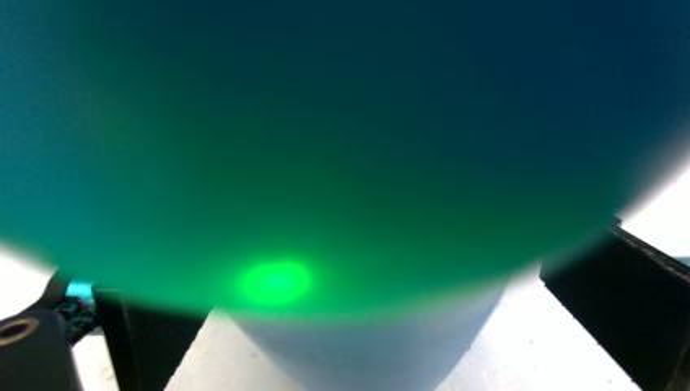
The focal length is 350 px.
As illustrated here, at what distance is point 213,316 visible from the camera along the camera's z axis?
0.523ft

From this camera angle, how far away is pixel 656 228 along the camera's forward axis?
167 mm

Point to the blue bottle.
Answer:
(342, 139)

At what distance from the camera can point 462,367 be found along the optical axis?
0.138m

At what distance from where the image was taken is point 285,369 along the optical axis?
0.454 ft

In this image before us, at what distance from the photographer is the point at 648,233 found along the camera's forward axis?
16.6 cm
